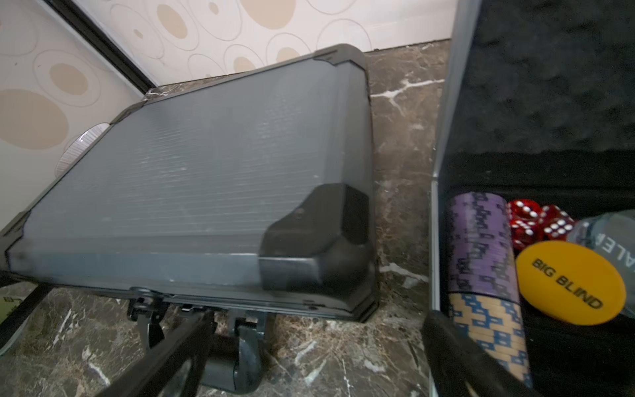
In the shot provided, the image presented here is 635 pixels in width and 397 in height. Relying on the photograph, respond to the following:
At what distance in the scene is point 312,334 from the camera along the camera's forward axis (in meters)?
0.20

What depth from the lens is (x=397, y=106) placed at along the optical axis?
0.952 ft

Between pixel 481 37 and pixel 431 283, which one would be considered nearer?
pixel 481 37

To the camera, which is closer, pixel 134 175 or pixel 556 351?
pixel 556 351

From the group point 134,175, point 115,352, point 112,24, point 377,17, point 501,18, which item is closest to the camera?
point 501,18

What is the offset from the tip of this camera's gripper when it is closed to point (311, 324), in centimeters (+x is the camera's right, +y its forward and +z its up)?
(-0.4, 10.7, -5.7)

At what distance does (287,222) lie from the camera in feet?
0.37

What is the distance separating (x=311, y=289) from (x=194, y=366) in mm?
52

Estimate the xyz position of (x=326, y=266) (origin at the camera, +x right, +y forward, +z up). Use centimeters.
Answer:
(0.5, 9.8, -2.9)

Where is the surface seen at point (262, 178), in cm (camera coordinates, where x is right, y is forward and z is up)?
(-3.4, 14.3, 1.1)

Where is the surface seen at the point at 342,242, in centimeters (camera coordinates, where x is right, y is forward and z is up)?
(1.2, 10.1, -1.9)

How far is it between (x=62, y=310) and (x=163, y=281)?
327mm

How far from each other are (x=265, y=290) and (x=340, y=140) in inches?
3.63

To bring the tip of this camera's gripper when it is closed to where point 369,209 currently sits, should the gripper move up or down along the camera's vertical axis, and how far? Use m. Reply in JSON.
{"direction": "up", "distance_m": 0.045}

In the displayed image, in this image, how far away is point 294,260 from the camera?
10.1 cm

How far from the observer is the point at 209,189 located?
0.15 m

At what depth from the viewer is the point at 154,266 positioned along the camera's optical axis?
5.20 inches

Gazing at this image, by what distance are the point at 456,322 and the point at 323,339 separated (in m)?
0.11

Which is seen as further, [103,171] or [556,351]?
[103,171]

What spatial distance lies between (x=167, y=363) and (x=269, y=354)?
0.514ft

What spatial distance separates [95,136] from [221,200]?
18.62 inches

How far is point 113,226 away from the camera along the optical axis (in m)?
0.16

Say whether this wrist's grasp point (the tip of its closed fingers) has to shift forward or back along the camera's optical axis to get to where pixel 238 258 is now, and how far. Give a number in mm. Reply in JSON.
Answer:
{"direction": "forward", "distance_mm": 17}

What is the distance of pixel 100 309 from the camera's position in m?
0.29

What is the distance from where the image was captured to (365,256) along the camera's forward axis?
106 mm

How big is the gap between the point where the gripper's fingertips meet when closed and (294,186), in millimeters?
67

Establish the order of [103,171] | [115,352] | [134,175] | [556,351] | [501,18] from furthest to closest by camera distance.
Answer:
[115,352] → [103,171] → [134,175] → [556,351] → [501,18]
